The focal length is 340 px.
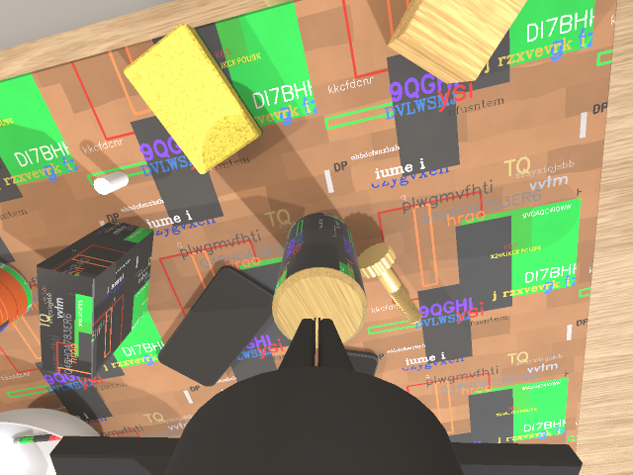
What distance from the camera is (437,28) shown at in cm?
22.1

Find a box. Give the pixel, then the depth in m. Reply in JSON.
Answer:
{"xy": [93, 297], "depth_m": 0.256}

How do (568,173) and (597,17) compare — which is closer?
(597,17)

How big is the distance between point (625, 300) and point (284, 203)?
1.430m

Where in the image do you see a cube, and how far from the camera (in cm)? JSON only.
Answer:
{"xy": [453, 35], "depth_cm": 22.3}

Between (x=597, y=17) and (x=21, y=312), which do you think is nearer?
(x=597, y=17)

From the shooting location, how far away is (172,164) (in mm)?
315

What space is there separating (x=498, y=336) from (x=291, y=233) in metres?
0.268

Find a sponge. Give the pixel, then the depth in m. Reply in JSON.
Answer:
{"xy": [193, 98], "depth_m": 0.268}

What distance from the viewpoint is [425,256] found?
0.349m

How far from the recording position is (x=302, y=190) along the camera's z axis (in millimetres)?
324

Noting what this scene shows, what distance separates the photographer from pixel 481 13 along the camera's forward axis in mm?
218

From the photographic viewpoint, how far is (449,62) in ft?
0.752

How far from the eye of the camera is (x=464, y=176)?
31.8cm

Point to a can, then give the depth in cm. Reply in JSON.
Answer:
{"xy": [319, 278], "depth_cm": 22.1}

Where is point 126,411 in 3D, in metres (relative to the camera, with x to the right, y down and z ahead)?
(-0.243, 0.222, 0.436)

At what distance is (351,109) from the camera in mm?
296

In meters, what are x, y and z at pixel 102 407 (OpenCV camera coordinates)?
(-0.272, 0.216, 0.434)

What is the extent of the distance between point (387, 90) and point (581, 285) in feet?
0.952

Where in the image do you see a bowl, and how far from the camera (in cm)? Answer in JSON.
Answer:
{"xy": [35, 452], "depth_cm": 46.0}

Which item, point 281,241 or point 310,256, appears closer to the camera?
point 310,256

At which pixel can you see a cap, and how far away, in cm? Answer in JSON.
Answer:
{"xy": [111, 182], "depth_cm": 29.5}

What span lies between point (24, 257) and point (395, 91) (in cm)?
40.2
